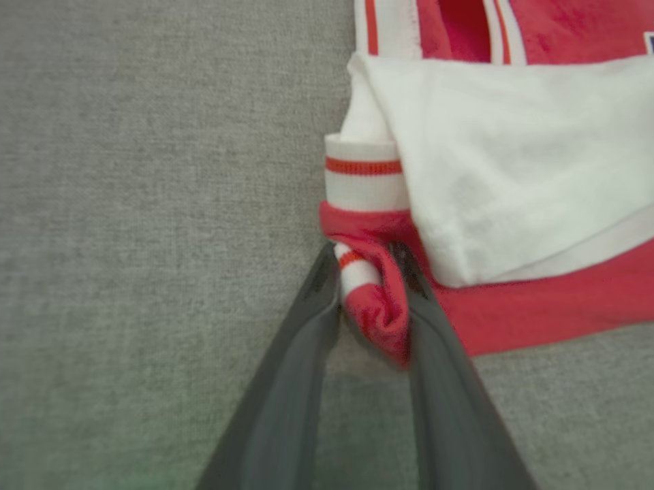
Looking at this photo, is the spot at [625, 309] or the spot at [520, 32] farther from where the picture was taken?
spot at [520, 32]
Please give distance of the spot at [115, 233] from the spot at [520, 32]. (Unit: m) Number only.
0.152
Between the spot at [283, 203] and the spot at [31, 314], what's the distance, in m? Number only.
0.064
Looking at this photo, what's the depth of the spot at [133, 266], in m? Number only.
0.085
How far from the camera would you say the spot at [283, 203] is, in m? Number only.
0.093
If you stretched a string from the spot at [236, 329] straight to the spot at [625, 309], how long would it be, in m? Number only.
0.113
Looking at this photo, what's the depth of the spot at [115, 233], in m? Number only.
0.087
